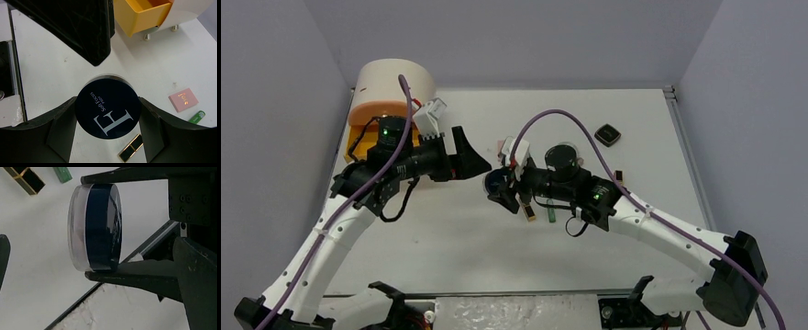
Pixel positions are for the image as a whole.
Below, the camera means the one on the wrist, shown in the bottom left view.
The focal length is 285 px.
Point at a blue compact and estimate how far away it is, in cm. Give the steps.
Position in the image: (96, 226)
Edges: (94, 184), (94, 271)
Apparent size = 271 − 184 = 87 px
Physical size ≈ 5.9 cm
Distance from the camera = focal length × physical size ÷ apparent size = 285 × 5.9 ÷ 87 = 19.3 cm
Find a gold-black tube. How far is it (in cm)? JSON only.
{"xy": [20, 171], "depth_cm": 40.1}
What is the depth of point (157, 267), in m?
0.213
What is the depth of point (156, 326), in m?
0.596
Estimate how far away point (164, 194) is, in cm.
64.0
